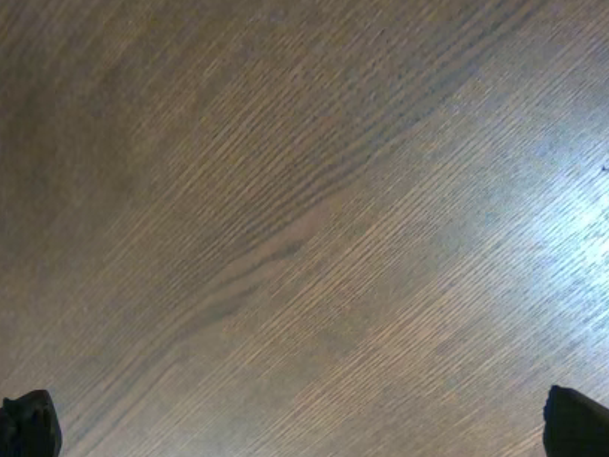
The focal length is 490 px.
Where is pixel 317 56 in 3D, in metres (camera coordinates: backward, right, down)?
(-0.238, 0.006, -0.084)

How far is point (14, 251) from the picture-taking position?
26.9cm

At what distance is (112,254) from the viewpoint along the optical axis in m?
0.267

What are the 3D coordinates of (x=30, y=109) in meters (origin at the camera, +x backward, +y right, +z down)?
(-0.249, -0.143, -0.062)

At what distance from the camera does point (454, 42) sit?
0.235m

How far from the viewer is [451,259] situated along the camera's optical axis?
0.261 meters

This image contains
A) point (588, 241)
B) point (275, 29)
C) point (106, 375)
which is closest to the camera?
point (275, 29)

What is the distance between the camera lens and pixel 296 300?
0.887 ft

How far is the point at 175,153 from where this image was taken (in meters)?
0.252

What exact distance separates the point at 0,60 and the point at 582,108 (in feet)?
0.960

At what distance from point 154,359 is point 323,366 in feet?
0.328

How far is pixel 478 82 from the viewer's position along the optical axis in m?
0.239

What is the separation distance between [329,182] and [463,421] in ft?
0.536

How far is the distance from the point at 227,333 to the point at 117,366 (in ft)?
0.237

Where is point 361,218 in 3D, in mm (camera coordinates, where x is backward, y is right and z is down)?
(-257, 30, -5)

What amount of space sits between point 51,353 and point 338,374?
0.172 m

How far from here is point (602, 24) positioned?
230mm

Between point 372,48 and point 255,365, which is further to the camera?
point 255,365

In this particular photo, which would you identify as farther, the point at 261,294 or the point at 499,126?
the point at 261,294

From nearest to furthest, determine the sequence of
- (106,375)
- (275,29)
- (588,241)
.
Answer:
(275,29) < (588,241) < (106,375)

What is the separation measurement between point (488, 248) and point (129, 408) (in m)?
0.231

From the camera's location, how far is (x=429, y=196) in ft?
0.830

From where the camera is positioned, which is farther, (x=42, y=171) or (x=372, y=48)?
(x=42, y=171)
